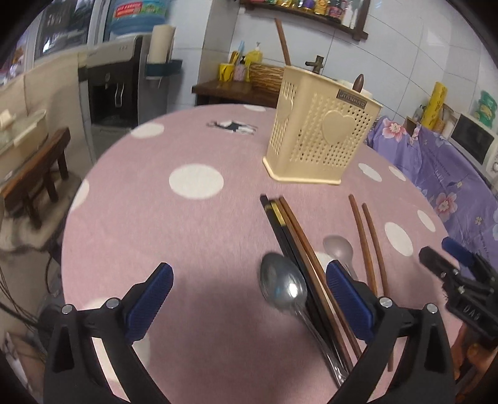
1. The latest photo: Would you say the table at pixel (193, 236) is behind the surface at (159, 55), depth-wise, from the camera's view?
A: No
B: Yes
A
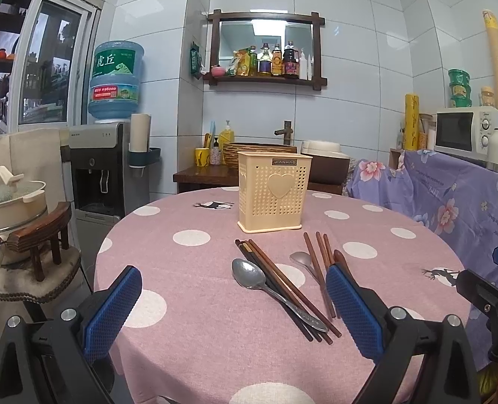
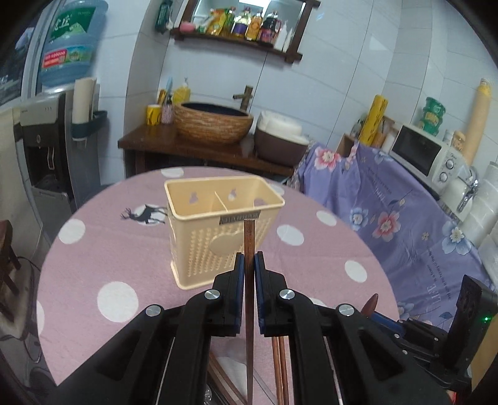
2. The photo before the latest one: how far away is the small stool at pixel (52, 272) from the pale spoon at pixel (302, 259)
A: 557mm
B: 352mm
A
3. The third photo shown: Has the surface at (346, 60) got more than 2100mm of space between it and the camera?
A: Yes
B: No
B
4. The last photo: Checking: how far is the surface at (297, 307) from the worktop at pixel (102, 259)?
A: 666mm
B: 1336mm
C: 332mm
C
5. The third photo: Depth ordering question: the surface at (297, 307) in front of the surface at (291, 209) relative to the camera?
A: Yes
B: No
A
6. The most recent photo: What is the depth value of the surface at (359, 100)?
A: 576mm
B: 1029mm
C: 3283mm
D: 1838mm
B
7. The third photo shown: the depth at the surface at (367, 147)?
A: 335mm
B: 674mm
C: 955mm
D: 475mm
C
